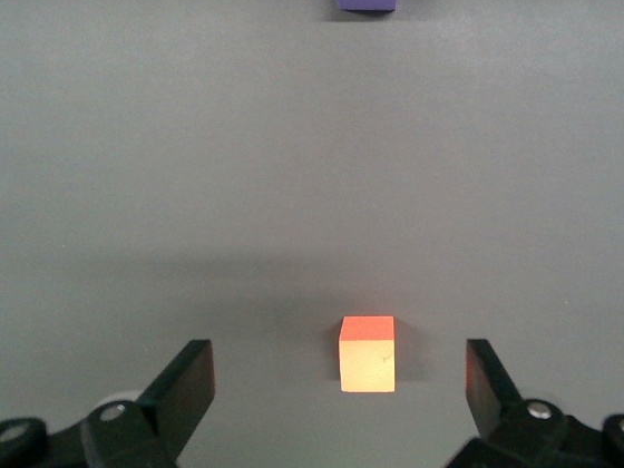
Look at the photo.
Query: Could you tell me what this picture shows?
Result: A black robot gripper is open over a plain grey surface with a small orange block between its fingers and part of a purple object at the top edge.
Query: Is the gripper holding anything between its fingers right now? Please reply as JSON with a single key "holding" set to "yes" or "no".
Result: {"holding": "no"}
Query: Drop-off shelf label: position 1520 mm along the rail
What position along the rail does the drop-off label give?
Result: 1520 mm
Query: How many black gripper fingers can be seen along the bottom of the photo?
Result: There are two black gripper fingers.
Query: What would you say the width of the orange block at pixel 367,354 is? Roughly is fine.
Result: Approximately 62 millimetres
